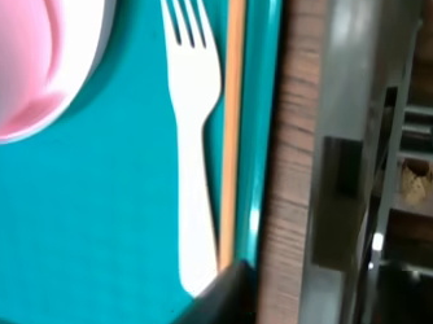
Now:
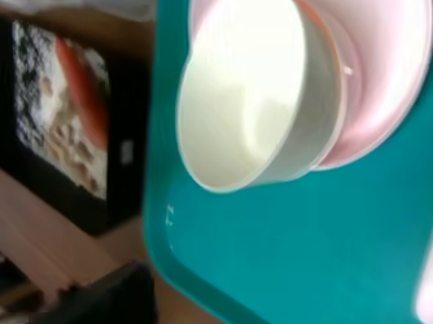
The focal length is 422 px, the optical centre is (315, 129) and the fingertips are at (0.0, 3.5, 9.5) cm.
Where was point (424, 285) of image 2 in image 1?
[184, 253]
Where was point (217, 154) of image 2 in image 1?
out of view
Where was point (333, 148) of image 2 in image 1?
[18, 111]
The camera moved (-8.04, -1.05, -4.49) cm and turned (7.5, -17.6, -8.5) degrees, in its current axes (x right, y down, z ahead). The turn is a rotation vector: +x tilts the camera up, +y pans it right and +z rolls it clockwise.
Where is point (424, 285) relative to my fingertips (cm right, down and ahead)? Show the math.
In image 1: (184, 253)
Lens distortion: small
Corrected for the turn = (184, 253) rotated by (-7.5, 17.6, 8.5) degrees = (294, 296)
Shift in x = 294 - 424 = -130 px
Pixels from centre = 294 - 315 = -21 px
Depth = (focal length × move right - pixels from centre × move ahead) / shift = (422 × (-8.04) - (-21) × (-4.49)) / (-130) = (-3392.88 - 94.29) / (-130) = -3487.17 / (-130) = 26.8 cm
Right of the camera = (x - centre x) × depth / focal length = (424 - 315) × 26.8 / 422 = 6.9 cm
Down from the camera = (y - centre y) × depth / focal length = (285 - 129) × 26.8 / 422 = 9.9 cm
Offset = (right, down, depth) - fingertips = (6.9, 9.9, 26.8) - (0.0, 3.5, 9.5) = (6.9, 6.4, 17.3) cm
If I closed now, would that point be between the fingertips? no
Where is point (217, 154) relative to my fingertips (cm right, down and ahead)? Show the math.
In image 1: out of view, so can't triangulate
Depth ≈ 27.0 cm
Right of the camera = (x - centre x) × depth / focal length = (217 - 315) × 27.0 / 422 = -6.3 cm
Down from the camera = (y - centre y) × depth / focal length = (154 - 129) × 27.0 / 422 = 1.6 cm
Offset = (right, down, depth) - fingertips = (-6.3, 1.6, 27.0) - (0.0, 3.5, 9.5) = (-6.3, -1.9, 17.5) cm
If I closed now, would that point be between the fingertips? no
